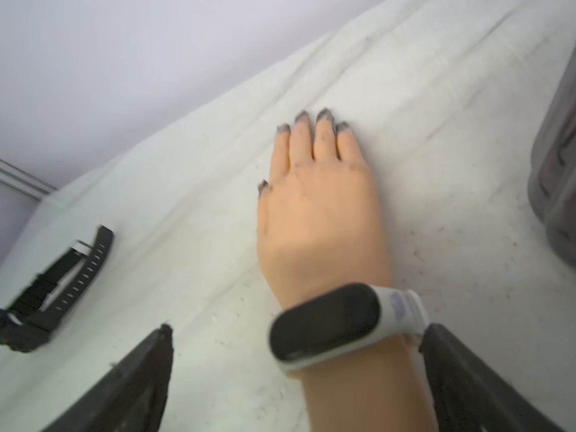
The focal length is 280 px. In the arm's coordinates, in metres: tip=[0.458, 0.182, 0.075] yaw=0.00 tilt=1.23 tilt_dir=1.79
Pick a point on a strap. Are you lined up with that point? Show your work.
Strap: at (27, 332)
Spot straight below the gripper: (302, 345)
Gap right in the image ≈ -0.320 m
Gap up in the image ≈ 0.048 m
Image right, in the arm's axes = (cos(yaw), sin(yaw)) = (cos(0.00), sin(0.00)) = (1.000, 0.000)
Image up, in the arm's axes = (-sin(yaw), cos(yaw)) = (0.000, 1.000)
Move = gap right × image right + gap up × image up = -0.320 × (1.000, 0.000) + 0.048 × (0.000, 1.000) = (-0.320, 0.048) m
Target = tip + move = (0.458, 0.182) + (-0.320, 0.048) = (0.138, 0.230) m
Distance to move = √((-0.320)² + 0.048²) = 0.324 m
Lined up (within 0.02 m)? 0.324 ≥ 0.02, so no
